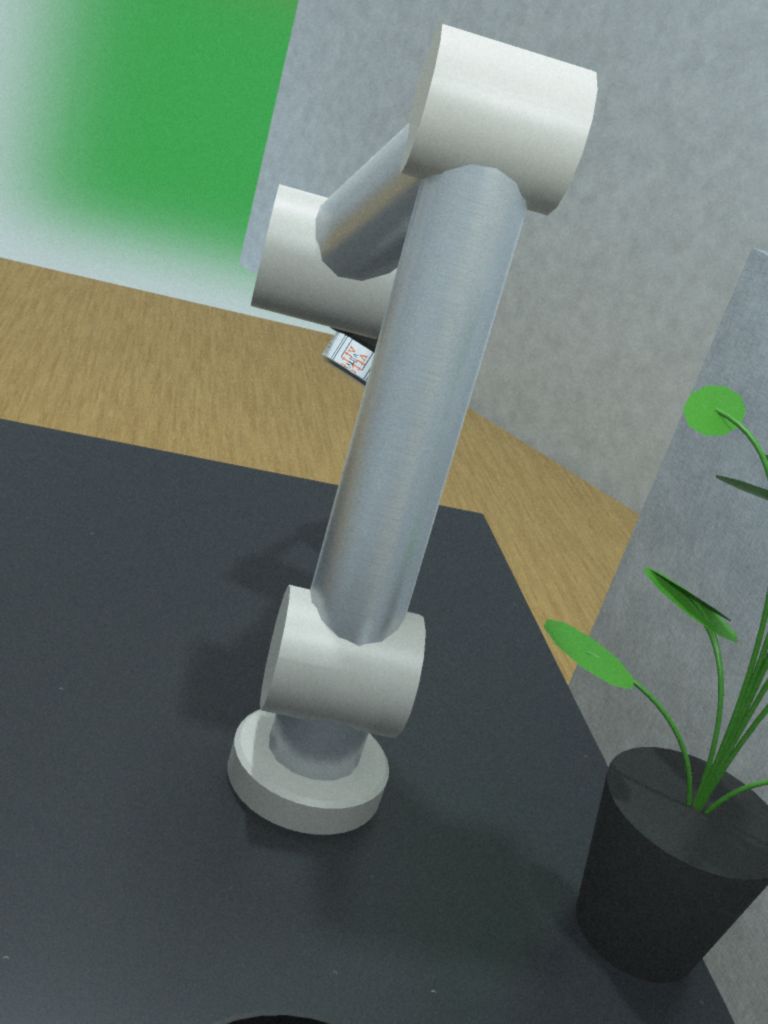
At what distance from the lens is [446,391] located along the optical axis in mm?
778

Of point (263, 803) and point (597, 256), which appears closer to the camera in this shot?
point (263, 803)

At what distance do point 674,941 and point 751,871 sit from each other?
0.269ft

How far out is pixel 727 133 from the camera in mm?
3589

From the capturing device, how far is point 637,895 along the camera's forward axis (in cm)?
79.2

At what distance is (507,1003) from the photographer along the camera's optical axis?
0.77 m

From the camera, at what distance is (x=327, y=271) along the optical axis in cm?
86.4

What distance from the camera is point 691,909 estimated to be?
777 mm

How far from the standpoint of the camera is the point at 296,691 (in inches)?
32.37

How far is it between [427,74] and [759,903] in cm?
93.0

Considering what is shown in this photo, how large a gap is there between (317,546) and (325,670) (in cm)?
50.9

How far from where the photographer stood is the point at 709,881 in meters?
0.76

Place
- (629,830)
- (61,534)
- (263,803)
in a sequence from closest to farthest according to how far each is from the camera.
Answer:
(629,830) < (263,803) < (61,534)

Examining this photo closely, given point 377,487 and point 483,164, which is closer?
point 483,164

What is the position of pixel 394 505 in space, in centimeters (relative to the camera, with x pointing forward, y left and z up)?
(79.7, -0.8, 0.5)

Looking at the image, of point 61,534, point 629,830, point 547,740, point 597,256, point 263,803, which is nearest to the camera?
point 629,830

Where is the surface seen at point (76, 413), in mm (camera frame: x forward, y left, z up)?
(3368, 953, 305)

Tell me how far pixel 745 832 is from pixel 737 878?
5.9 centimetres

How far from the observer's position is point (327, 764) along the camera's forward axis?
0.87 metres

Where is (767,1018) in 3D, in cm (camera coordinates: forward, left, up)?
(113.6, -40.1, -53.0)

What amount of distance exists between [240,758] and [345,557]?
19.6 cm

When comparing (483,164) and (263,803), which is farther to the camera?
(263,803)

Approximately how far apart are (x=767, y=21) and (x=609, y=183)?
730 millimetres
